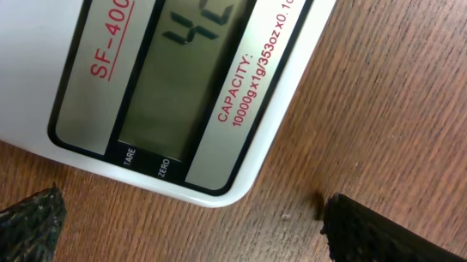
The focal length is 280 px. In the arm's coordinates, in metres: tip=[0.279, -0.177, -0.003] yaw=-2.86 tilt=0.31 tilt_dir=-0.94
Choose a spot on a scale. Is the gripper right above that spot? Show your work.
Scale: at (118, 59)
Going straight down, the gripper lands at: (199, 197)
Error right in the picture ≈ -0.019 m
Error up in the picture ≈ 0.050 m
Picture right, in the arm's axes = (cos(yaw), sin(yaw)) = (cos(-2.86), sin(-2.86)) = (-0.961, -0.278)
Picture up, in the arm's axes = (-sin(yaw), cos(yaw)) = (0.278, -0.961)
Move = error right * picture right + error up * picture up = -0.019 * (-0.961, -0.278) + 0.050 * (0.278, -0.961) = (0.032, -0.043) m
Goal = tip + move = (0.279, -0.177) + (0.032, -0.043) = (0.311, -0.220) m
Length of the move = sqrt(0.032^2 + (-0.043)^2) = 0.054 m
Lined up (within 0.02 m)? 0.054 >= 0.02, so no
